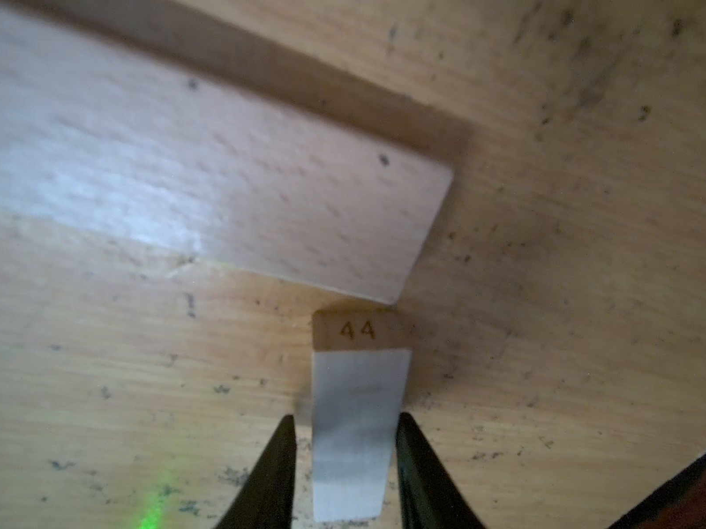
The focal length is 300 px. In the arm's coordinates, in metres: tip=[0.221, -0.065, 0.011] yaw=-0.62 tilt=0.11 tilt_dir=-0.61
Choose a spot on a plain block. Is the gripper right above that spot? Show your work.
Plain block: at (357, 331)
Spot straight below the gripper: (337, 432)
Offset right in the picture ≈ 0.005 m
Offset up in the picture ≈ 0.041 m
Picture right, in the arm's axes = (cos(yaw), sin(yaw)) = (cos(-0.62), sin(-0.62)) = (0.814, -0.581)
Picture up, in the arm's axes = (-sin(yaw), cos(yaw)) = (0.581, 0.814)
Move = offset right · picture right + offset up · picture up = 0.005 · (0.814, -0.581) + 0.041 · (0.581, 0.814) = (0.028, 0.030) m
New position = tip + move = (0.221, -0.065) + (0.028, 0.030) = (0.249, -0.035) m
Length of the move = √(0.028² + 0.030²) = 0.041 m
Lined up (within 0.02 m)? 0.041 ≥ 0.02, so no
